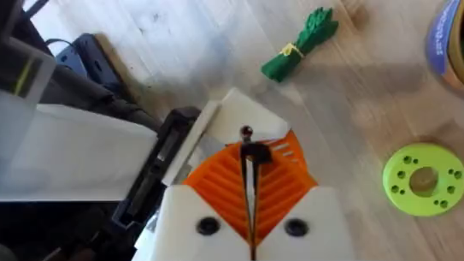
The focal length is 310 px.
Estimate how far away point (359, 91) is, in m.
0.38
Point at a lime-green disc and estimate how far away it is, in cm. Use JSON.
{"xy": [423, 178], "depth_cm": 38.2}
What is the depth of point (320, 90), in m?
0.39
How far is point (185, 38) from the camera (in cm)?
40.6
